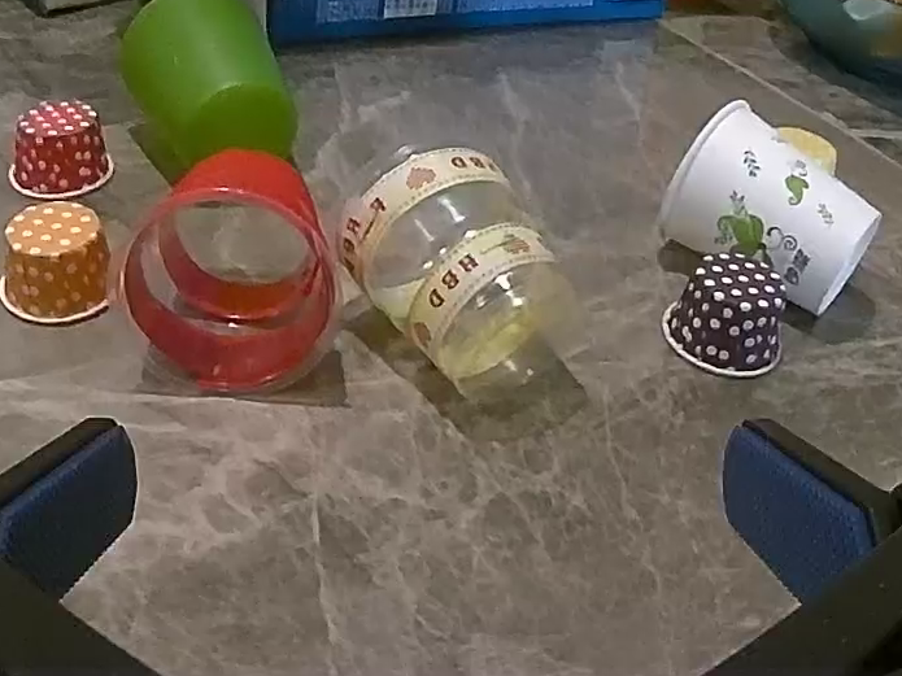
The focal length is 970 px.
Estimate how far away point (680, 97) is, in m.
0.567
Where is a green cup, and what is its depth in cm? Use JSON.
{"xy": [205, 72], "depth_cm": 40.1}
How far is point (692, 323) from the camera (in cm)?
35.3
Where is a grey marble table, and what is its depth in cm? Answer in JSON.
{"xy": [427, 533], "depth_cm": 27.3}
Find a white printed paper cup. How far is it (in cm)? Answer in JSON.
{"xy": [767, 205], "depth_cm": 36.9}
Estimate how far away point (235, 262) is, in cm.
30.1
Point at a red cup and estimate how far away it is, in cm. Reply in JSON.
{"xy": [231, 270], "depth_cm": 30.3}
